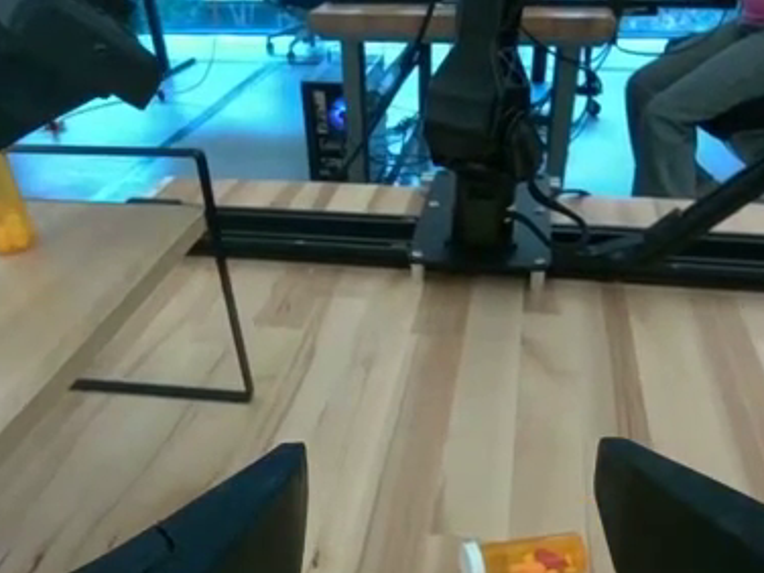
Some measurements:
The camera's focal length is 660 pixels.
Q: How far ahead, along the approach direction, is the orange medicine bottle at pixel 531,561 from the gripper fingers in centimetres? Reply in plain English.
A: 19.0 cm more.
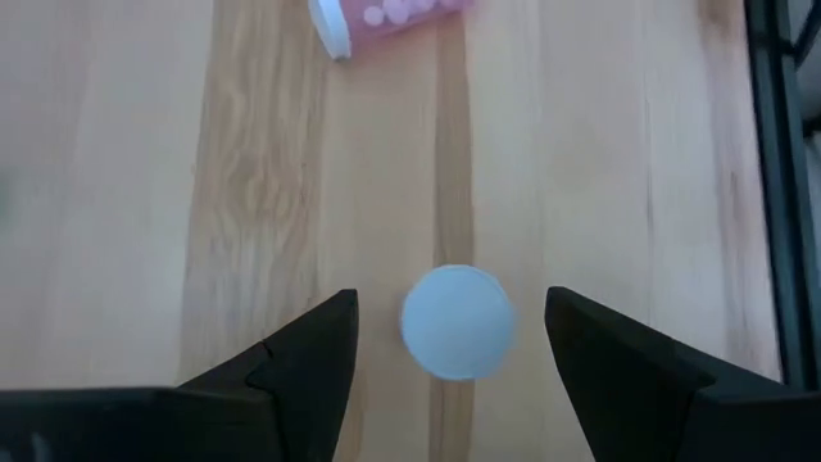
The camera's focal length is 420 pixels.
Q: How far ahead, along the approach direction, is the pink bottle at pixel 352,21 from the gripper fingers in centimetres? Reply in plain English.
A: 8.5 cm more.
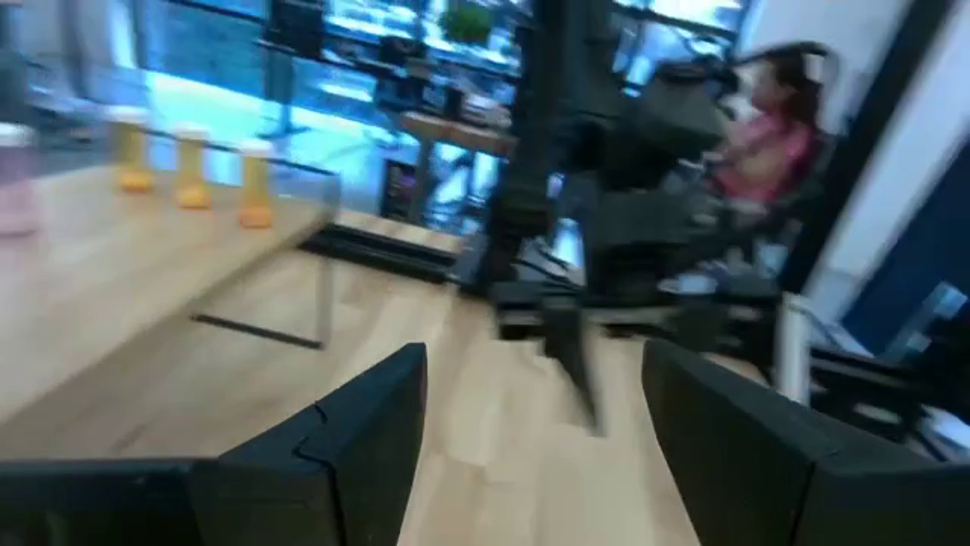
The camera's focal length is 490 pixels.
Q: How far ahead, along the approach direction, is the pink bottle at pixel 18,205 from the gripper fingers in centimetres? Reply in plain English.
A: 19.0 cm more.
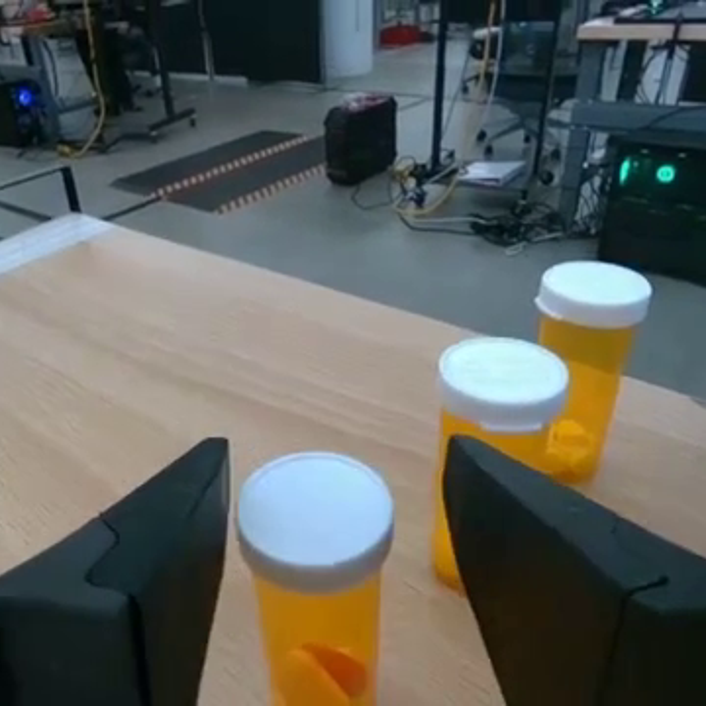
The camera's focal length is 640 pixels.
Q: How far ahead, along the approach direction, is the white cap at pixel 595,295 from the gripper fingers in centimetres? Reply in plain English.
A: 6.3 cm more.
